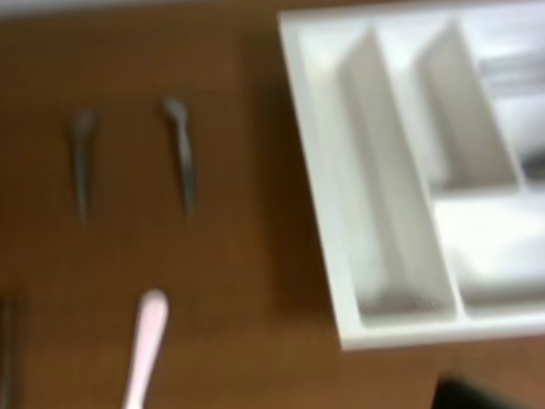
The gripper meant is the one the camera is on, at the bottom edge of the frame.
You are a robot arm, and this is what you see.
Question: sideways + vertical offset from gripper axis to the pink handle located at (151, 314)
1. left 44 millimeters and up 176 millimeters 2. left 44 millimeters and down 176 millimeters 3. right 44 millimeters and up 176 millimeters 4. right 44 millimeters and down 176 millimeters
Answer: 2.

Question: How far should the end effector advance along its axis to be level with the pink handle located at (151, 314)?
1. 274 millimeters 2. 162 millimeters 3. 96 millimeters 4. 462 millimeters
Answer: 1.

